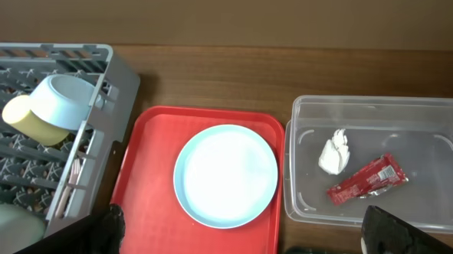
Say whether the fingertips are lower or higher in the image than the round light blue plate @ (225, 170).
lower
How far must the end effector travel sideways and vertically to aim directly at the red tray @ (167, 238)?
131 millimeters left and 280 millimeters down
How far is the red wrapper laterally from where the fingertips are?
231 millimeters right
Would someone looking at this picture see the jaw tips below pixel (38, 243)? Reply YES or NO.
NO
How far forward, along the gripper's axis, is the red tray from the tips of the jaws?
232 millimeters
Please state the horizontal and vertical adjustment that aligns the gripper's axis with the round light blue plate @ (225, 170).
34 millimeters left and 196 millimeters down
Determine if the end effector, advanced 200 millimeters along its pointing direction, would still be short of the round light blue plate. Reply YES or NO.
YES
